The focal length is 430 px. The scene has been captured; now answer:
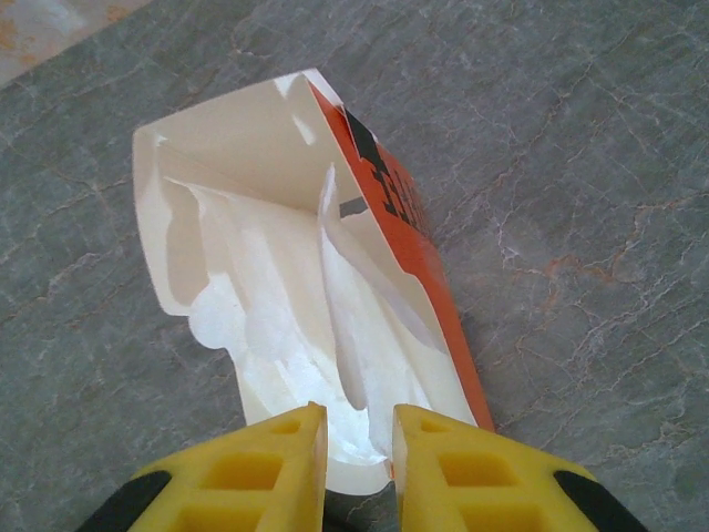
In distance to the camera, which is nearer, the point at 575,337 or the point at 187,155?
the point at 187,155

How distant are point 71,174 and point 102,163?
23mm

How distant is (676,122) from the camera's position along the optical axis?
206 millimetres

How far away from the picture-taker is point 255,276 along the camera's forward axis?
0.392 ft

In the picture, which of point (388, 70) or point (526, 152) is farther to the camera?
point (388, 70)

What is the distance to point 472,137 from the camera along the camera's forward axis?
225mm

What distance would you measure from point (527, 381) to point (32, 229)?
0.995ft

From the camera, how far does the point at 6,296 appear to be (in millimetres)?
267

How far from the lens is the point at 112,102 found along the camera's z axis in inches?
10.85

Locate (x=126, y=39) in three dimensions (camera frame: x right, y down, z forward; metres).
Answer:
(-0.153, -0.147, 0.282)

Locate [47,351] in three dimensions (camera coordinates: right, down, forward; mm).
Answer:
(-185, 53, 255)

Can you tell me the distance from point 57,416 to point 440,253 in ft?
0.771

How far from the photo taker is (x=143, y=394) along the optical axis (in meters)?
0.238

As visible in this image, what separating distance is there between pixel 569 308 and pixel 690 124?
0.106m

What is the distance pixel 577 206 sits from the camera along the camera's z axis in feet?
0.684

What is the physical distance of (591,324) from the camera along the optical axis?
0.652ft

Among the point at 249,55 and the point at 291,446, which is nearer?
the point at 291,446
